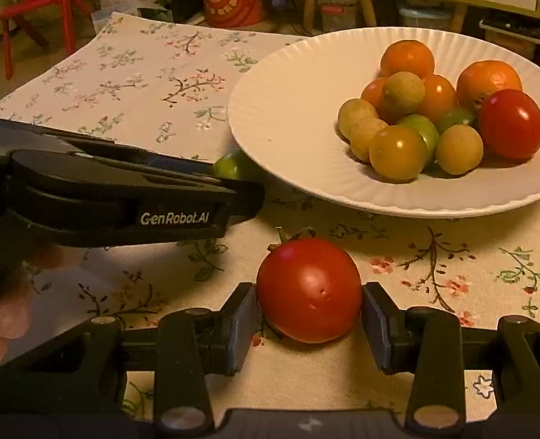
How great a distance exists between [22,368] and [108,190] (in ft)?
0.198

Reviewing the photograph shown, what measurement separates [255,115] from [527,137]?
0.149 metres

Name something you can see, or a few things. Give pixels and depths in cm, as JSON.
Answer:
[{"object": "red tomato", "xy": [309, 289], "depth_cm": 13.2}]

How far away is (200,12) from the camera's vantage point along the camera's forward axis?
1443mm

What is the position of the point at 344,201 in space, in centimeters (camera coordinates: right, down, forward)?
(3.0, -0.7, 16.9)

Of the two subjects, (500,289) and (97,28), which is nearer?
(500,289)

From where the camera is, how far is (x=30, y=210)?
0.346 ft

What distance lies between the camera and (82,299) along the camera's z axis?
7.99 inches

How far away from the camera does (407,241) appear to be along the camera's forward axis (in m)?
0.199

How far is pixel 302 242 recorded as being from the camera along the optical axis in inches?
5.66

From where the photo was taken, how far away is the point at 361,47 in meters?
0.298

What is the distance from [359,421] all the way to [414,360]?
0.148 ft

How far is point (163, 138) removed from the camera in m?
0.295

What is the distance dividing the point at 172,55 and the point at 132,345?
1.234ft

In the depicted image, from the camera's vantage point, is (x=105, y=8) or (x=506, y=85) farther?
(x=105, y=8)

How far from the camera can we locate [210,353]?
98mm

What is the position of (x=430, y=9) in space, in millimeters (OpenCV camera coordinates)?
(434, -575, 1017)

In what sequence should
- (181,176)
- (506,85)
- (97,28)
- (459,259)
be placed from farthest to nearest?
(97,28)
(506,85)
(459,259)
(181,176)
